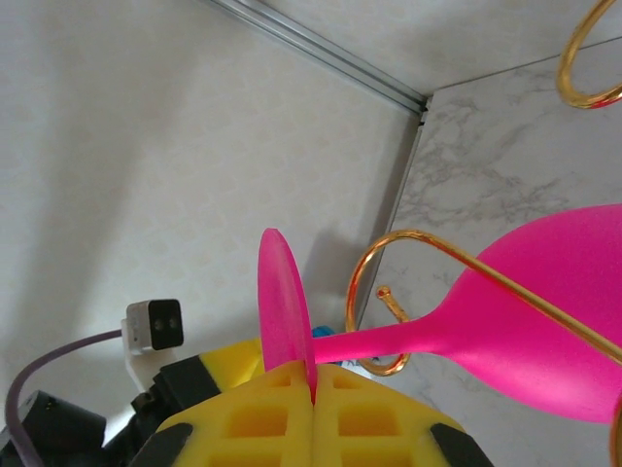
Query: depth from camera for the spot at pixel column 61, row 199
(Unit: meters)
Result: 0.553
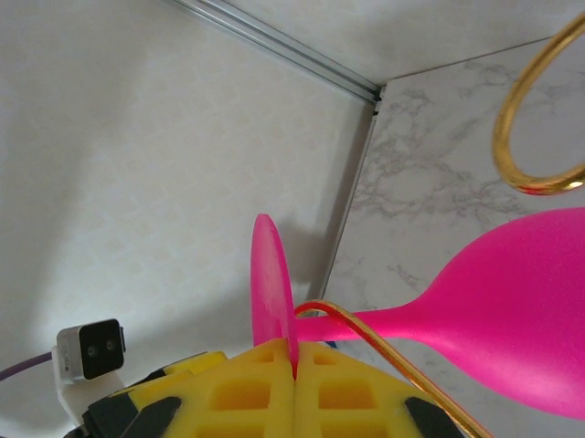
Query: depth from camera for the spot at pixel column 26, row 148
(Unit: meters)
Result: 0.507
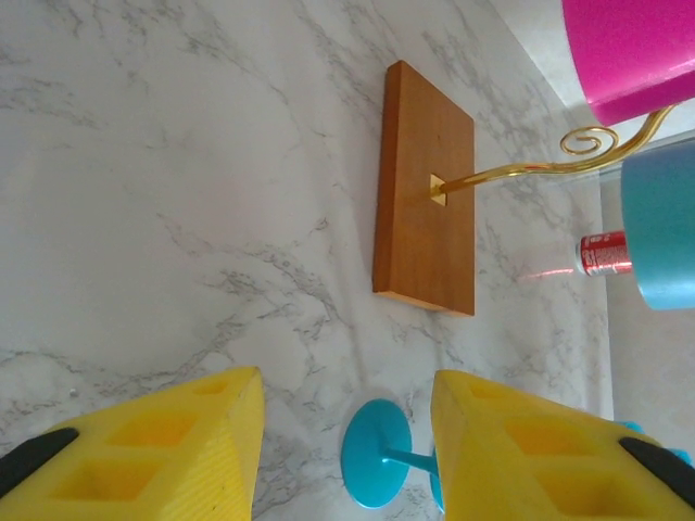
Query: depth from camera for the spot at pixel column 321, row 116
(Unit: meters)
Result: 0.327
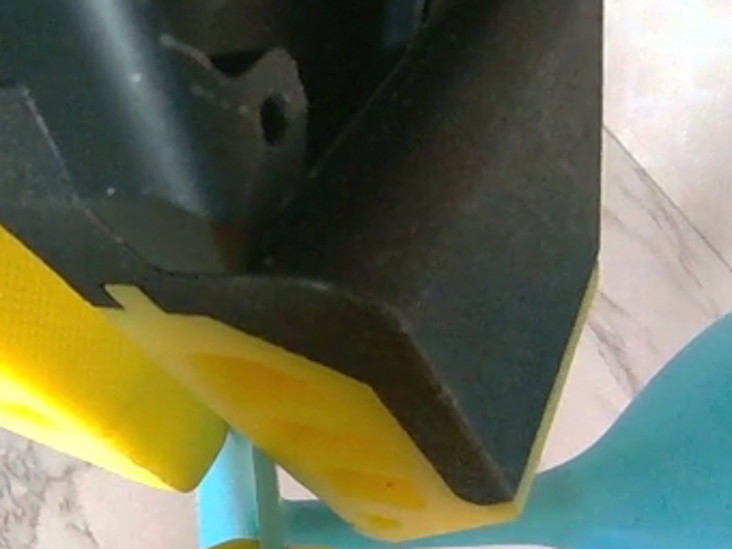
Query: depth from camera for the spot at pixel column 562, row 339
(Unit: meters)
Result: 0.078
